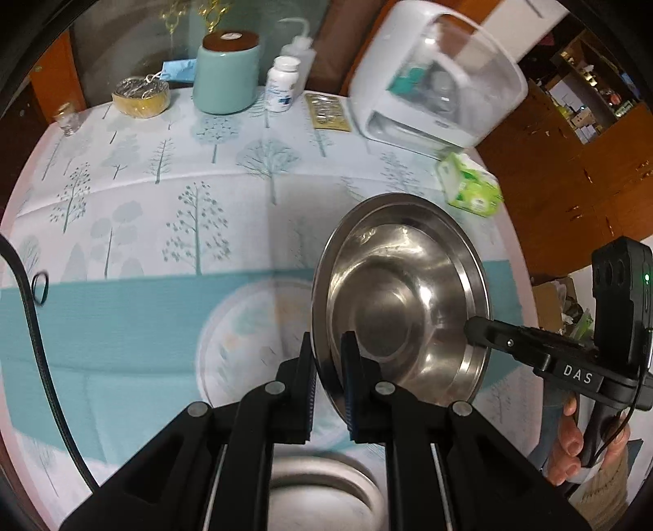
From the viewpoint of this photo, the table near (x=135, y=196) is 0.251 m away.
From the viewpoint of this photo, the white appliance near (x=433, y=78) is 0.260 m away.
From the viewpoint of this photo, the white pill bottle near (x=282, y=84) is 0.301 m away.
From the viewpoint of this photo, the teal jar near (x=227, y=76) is 0.253 m away.
